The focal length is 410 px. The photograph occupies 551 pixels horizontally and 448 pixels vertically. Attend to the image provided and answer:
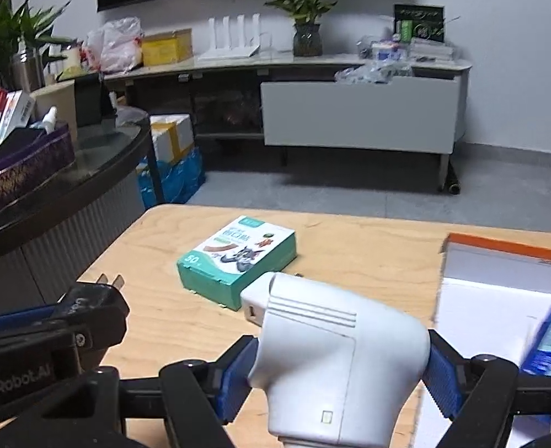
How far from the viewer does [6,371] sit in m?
0.093

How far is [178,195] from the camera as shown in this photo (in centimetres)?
139.4

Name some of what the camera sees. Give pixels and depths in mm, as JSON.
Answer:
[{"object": "white adapter plug", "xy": [333, 364], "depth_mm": 104}, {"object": "orange-rimmed white box", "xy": [493, 298], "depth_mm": 330}, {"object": "black charger", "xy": [94, 304], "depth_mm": 178}]

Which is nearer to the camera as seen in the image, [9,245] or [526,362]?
[526,362]

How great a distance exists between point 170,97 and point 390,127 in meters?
0.828

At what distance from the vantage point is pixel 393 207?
1301 mm

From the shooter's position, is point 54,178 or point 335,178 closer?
point 54,178

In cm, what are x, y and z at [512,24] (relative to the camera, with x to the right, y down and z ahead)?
(89.1, -80.5, 127.6)

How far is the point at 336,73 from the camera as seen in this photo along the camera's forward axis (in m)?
1.265

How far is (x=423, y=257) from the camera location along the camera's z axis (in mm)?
401

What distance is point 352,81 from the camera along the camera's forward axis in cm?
118.3

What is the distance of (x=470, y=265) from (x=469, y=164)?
138.3 cm

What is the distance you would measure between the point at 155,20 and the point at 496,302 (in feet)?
6.094

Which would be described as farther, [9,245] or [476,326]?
[9,245]

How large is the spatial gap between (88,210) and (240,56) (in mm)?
1094

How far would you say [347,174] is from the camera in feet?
5.028

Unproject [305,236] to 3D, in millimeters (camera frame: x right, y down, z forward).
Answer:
(33, 14, 456)

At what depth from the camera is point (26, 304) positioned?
0.522 m
